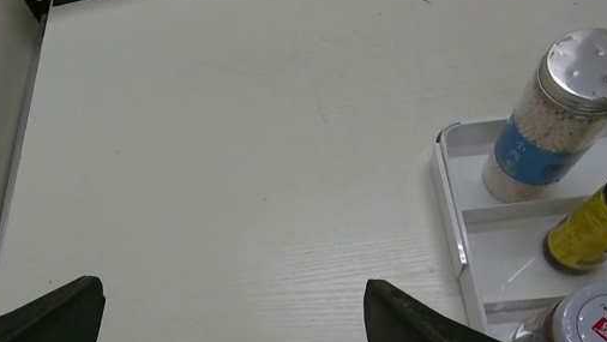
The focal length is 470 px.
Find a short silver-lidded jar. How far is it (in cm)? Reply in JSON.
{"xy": [586, 81], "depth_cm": 28.8}
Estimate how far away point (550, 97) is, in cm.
30.1
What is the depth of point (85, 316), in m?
0.137
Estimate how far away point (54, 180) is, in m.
0.551
